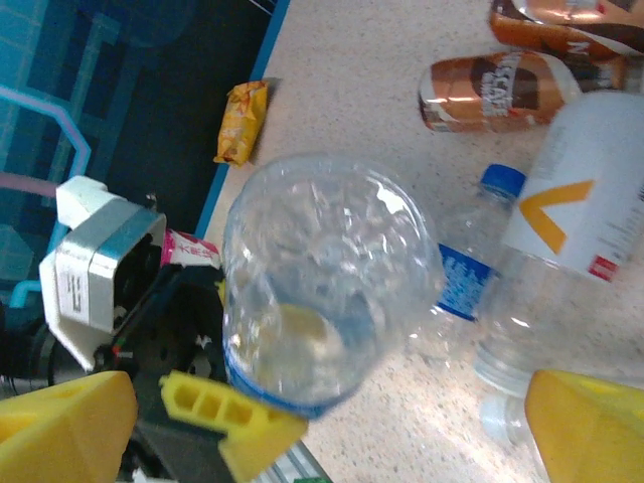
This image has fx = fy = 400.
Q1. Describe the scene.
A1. Several drink containers, including clear plastic bottles and brown ones, lie on a pale speckled surface. A robot arm with yellow gripper parts is at the left, near small yellow and pink wrappers. A dark mat with blue lines fills the upper left, and two yellow fingers show at the bottom corners.

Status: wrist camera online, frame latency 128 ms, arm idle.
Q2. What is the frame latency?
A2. The frame latency is 128 ms.

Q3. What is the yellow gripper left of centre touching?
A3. A clear plastic bottle

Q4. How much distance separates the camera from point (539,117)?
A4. Relative to the camera, point (539,117) sits at a depth of 271mm.

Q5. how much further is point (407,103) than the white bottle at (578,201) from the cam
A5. From the viewpoint, point (407,103) is farther than the white bottle at (578,201) by approximately 196mm.

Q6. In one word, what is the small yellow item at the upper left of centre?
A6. Wrapper

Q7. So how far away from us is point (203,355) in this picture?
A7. The scene depth at point (203,355) is 233mm.

